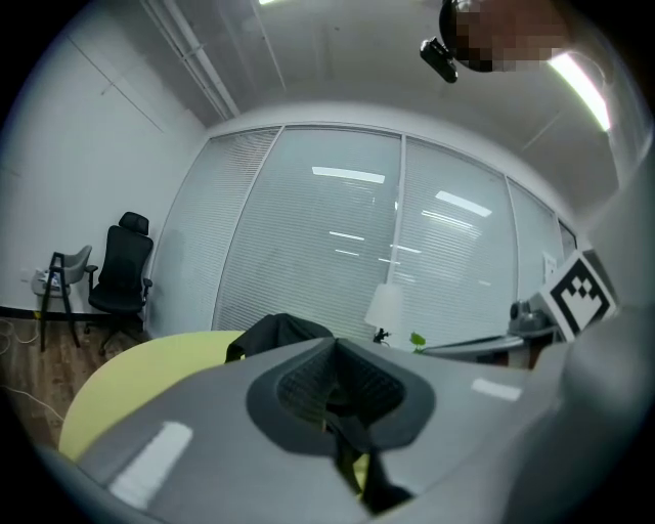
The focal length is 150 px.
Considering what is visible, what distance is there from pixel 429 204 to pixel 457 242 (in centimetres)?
33.6

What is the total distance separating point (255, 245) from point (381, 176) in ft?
3.425

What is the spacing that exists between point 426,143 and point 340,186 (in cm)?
96.2

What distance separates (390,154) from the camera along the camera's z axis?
1068 millimetres

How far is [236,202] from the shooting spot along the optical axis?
1120 millimetres

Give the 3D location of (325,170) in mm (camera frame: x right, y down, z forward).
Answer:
(-23, -704, 1086)

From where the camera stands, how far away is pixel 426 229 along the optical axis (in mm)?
927

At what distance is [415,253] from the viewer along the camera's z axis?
2.974ft

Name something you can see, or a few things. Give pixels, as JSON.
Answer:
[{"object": "strap", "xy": [348, 442]}]

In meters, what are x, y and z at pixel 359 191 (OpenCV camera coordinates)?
(0.216, -0.493, 1.023)

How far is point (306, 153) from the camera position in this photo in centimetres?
114.3

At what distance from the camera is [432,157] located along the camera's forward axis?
1.035 metres

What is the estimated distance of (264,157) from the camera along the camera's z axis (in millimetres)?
1176

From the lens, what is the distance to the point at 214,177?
4.019ft

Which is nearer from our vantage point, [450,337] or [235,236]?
[450,337]

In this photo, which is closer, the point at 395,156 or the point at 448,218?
the point at 448,218

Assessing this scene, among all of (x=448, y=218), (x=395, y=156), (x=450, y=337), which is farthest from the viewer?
(x=395, y=156)

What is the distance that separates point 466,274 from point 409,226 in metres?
0.517
